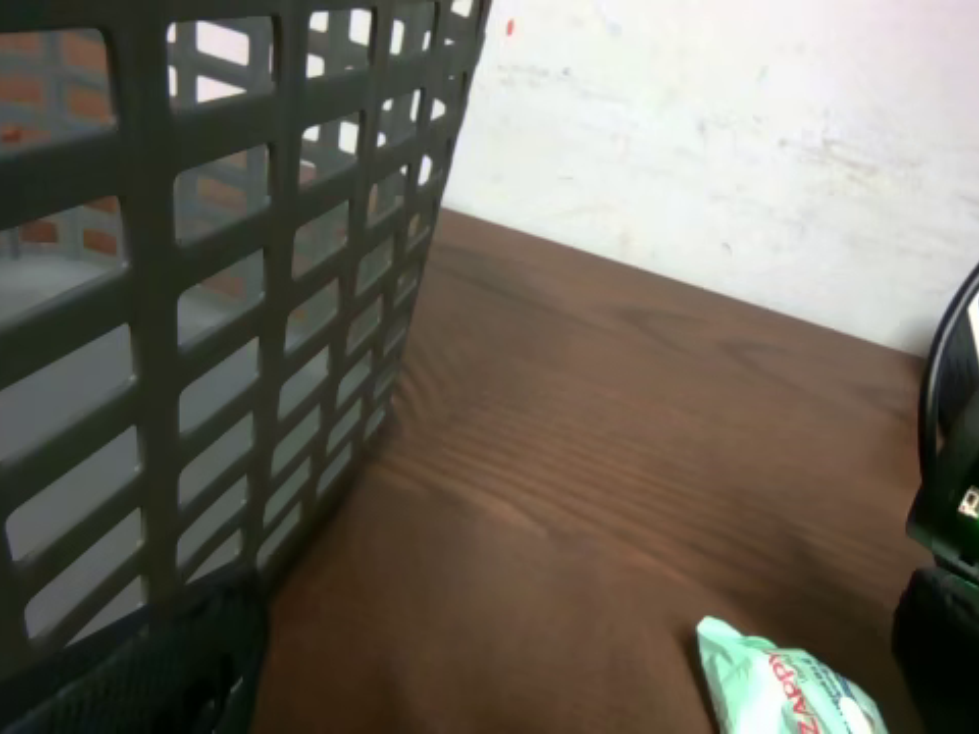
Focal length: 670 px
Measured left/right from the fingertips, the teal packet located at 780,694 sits 7.3 cm right.
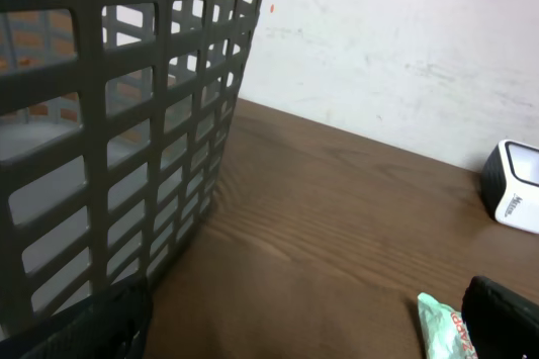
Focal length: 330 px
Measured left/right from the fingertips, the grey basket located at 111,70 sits 6.2 cm left.
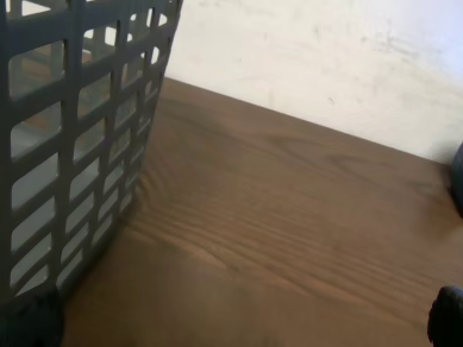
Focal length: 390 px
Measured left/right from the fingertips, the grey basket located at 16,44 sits 6.4 cm left.
